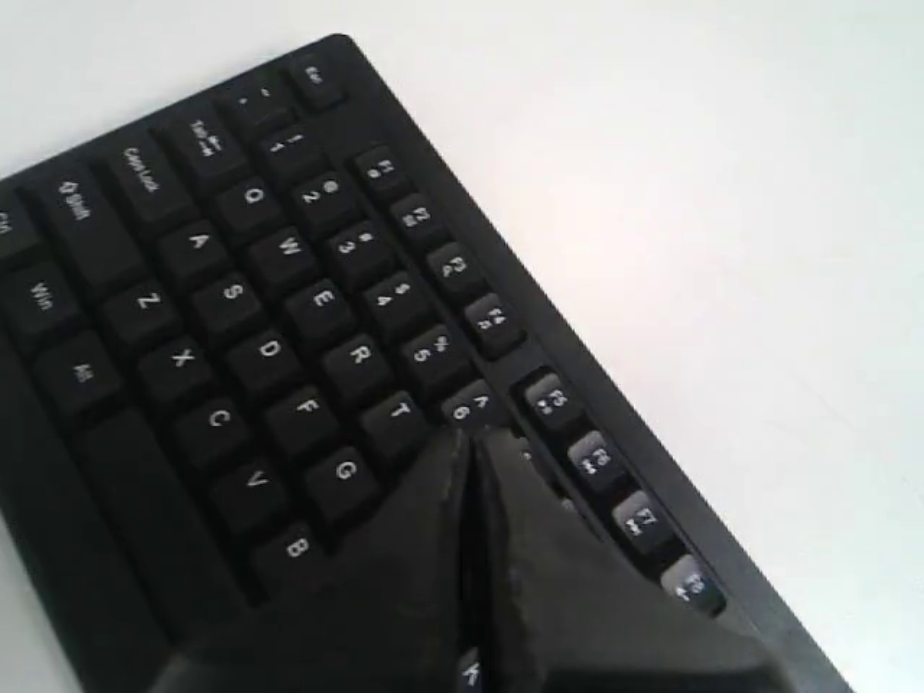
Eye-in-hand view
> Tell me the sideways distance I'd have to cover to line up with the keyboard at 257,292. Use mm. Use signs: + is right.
-56
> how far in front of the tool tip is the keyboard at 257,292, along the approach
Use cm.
8.6
